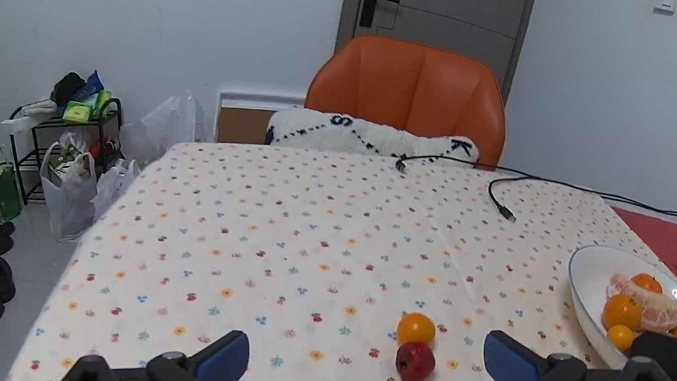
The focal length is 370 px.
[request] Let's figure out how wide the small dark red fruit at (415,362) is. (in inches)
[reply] about 0.9in
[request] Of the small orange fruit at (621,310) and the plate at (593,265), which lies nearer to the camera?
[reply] the small orange fruit
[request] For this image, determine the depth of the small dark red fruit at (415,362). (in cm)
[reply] about 21.0cm
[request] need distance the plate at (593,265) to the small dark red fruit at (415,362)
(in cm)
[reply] about 23.7cm
